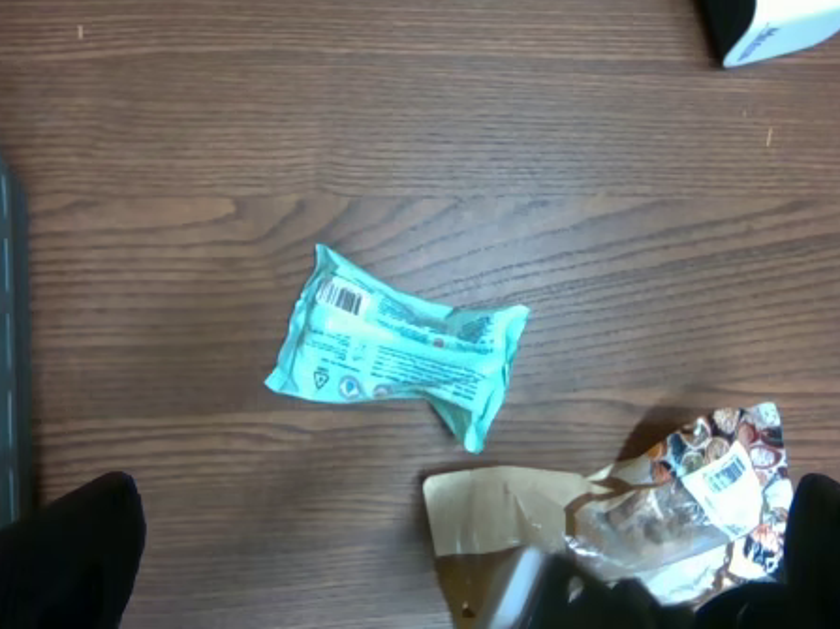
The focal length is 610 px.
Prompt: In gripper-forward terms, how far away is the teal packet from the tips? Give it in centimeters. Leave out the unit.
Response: 21.1

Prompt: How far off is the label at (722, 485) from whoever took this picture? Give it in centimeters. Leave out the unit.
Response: 31.5

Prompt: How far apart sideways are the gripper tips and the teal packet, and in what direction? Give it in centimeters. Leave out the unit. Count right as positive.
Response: -4.0

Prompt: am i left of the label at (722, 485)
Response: yes

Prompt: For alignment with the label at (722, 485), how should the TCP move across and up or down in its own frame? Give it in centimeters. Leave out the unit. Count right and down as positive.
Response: 13.8, 15.6

